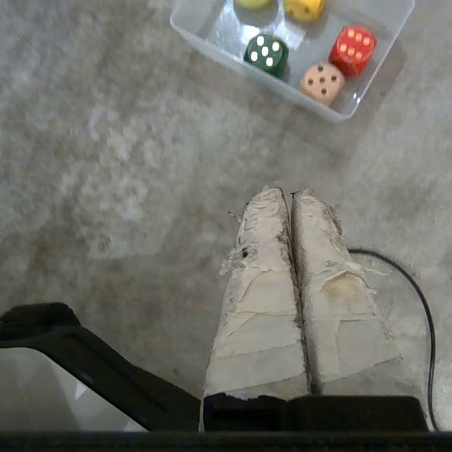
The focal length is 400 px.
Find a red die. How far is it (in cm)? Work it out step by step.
Position in the image: (353, 48)
Edge pixels: (336, 41), (369, 59)
Apparent span = √((369 - 336)² + (59 - 41)²) = 38 px
Real span ≈ 4.9 cm
Depth = focal length × real span / apparent span = 400 × 4.9 / 38 = 51.6 cm
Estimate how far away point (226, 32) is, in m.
0.585
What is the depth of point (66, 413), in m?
0.345
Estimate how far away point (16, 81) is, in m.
0.608
